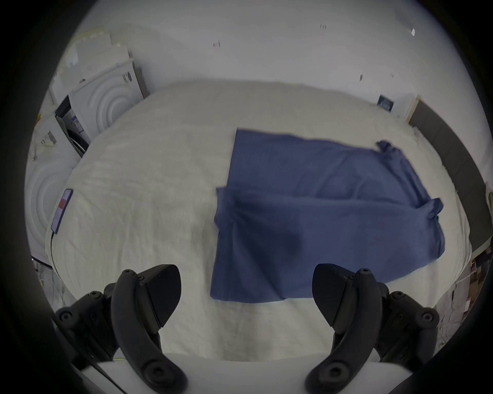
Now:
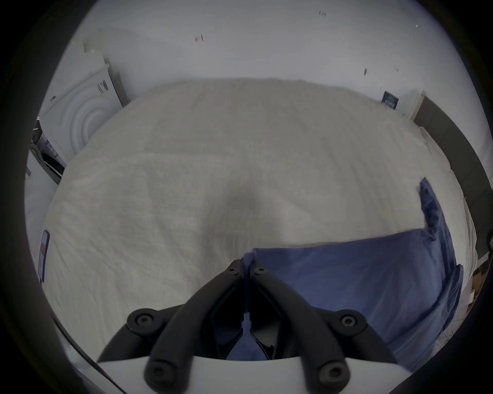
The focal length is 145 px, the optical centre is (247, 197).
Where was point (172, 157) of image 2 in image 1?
[203, 129]
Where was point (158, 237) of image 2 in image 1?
[195, 169]
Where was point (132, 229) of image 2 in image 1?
[173, 167]
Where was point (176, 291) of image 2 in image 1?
[205, 198]
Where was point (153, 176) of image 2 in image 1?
[190, 138]
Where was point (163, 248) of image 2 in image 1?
[198, 175]
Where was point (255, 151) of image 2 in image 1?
[260, 128]
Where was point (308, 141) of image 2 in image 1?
[297, 125]
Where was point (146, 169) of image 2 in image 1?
[183, 135]
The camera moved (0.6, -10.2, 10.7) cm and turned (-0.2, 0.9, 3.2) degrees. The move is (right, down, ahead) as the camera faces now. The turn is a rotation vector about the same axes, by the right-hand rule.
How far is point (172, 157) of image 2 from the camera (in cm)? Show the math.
Match in image 1: (203, 129)
Lens distortion: too large to triangulate
Depth by eye ~ 23.3 cm
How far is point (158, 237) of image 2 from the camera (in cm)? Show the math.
Match in image 1: (195, 169)
Lens distortion: too large to triangulate
Depth by eye ~ 16.1 cm
